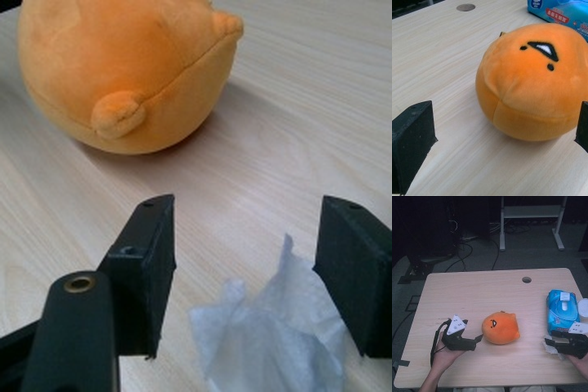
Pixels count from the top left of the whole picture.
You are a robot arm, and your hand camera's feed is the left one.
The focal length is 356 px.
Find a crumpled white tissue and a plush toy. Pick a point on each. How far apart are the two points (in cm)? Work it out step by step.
Crumpled white tissue: pixel (275, 325), depth ≈ 15.2 cm
Plush toy: pixel (128, 74), depth ≈ 18.5 cm
Gap in the image plane ≈ 13.9 cm
Depth gap = 18.5 - 15.2 = 3.3 cm
Straight-line distance = √(gap in the image plane² + depth gap²) = √(13.9² + 3.3²) = 14.3 cm
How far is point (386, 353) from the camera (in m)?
0.074
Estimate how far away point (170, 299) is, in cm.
17.2
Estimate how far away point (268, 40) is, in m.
0.343
